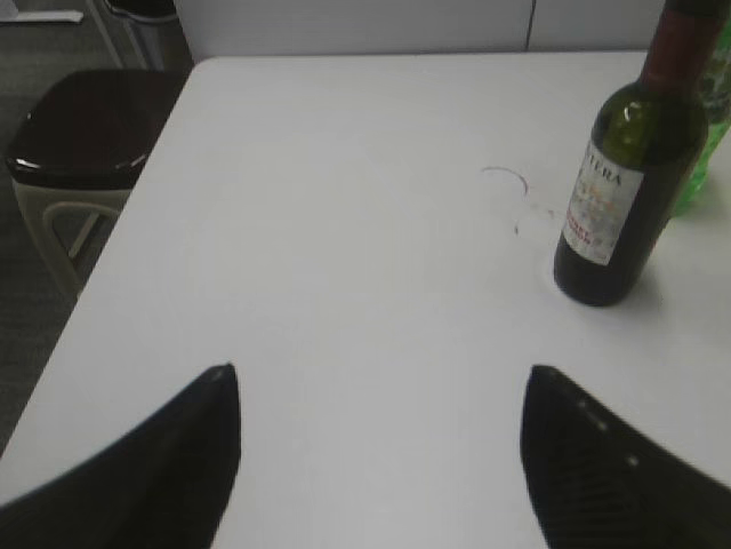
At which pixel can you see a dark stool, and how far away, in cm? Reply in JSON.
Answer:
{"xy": [80, 130], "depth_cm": 96.4}

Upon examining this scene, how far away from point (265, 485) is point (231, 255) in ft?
0.628

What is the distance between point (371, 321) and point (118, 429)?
18.4 centimetres

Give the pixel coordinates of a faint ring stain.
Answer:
[503, 176]

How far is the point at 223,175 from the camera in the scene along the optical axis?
0.526 metres

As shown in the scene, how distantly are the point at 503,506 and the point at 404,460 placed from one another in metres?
0.062

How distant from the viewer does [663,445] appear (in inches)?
13.70

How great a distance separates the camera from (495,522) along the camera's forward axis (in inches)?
12.74

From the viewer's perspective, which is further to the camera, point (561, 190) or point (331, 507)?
point (561, 190)

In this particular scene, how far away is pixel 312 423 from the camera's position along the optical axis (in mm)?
366

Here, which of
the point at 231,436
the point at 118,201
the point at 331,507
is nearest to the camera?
the point at 231,436

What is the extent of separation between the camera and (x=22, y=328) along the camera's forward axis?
4.258 feet

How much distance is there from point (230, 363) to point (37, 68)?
212.8 cm

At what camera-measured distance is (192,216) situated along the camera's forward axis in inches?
19.44

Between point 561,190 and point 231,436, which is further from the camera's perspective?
point 561,190

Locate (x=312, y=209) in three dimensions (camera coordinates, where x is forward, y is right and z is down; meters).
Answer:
(0.492, -0.050, -0.043)

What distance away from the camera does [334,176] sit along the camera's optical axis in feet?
1.701

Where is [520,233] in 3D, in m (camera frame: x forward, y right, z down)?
(0.464, 0.125, -0.020)

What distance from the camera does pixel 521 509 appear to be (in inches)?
12.89
